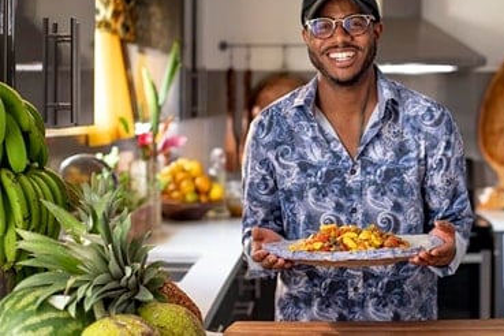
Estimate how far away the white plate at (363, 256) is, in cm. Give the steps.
Edges: (264, 249), (441, 241)
Real size ≈ 28.5 cm
Size in the image = √((441 − 264)² + (249 − 241)²) = 177 px
Focal length ≈ 910 px
Depth = focal length × real size ÷ size in the image = 910 × 28.5 ÷ 177 = 146.5 cm
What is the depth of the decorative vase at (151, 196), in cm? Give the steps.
Edges: (139, 159), (140, 235)
Real size ≈ 27.0 cm
Size in the image = √((140 − 139)² + (235 − 159)²) = 76 px
Depth = focal length × real size ÷ size in the image = 910 × 27.0 ÷ 76 = 323.3 cm
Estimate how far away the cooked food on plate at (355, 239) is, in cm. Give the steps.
Edges: (289, 245), (407, 245)
Real size ≈ 20.1 cm
Size in the image = 407 − 289 = 118 px
Depth = focal length × real size ÷ size in the image = 910 × 20.1 ÷ 118 = 155.0 cm
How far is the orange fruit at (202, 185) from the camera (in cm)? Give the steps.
Edges: (201, 174), (201, 193)
Real size ≈ 7.7 cm
Size in the image = 193 − 174 = 19 px
Depth = focal length × real size ÷ size in the image = 910 × 7.7 ÷ 19 = 368.8 cm
